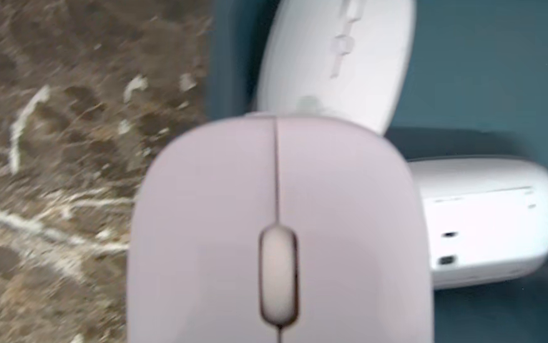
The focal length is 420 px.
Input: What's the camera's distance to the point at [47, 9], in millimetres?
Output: 195 millimetres
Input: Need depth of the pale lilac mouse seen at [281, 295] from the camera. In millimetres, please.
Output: 76 millimetres
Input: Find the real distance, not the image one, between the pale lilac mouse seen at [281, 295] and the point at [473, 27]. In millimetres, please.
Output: 172 millimetres
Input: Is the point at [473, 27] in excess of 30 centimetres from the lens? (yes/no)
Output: no
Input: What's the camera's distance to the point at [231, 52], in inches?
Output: 5.4 inches
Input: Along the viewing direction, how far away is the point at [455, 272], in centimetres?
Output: 17.9 centimetres
